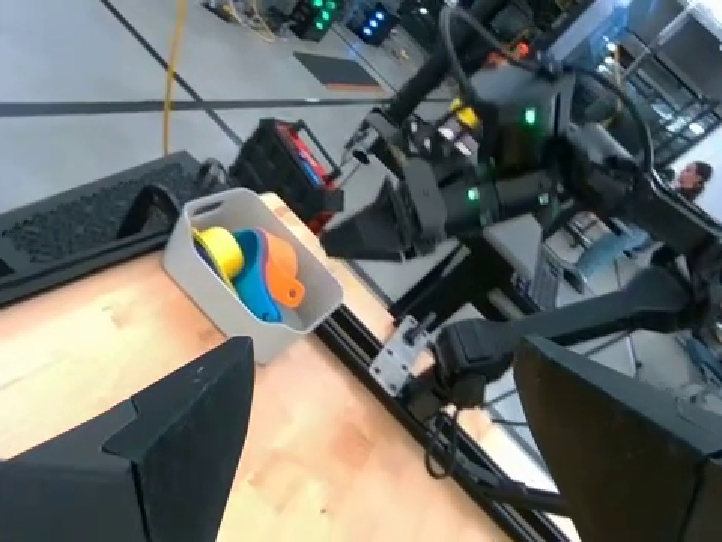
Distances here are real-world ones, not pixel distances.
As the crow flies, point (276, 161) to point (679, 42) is three hundred seventy-one centimetres.
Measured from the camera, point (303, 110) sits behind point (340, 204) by one hundred forty-one centimetres.
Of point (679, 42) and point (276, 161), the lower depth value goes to point (276, 161).
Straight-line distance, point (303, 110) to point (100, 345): three hundred twenty-six centimetres.
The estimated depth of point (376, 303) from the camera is seventy-nine centimetres.
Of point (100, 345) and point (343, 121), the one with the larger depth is point (343, 121).
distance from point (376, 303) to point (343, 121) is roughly three hundred twenty-four centimetres
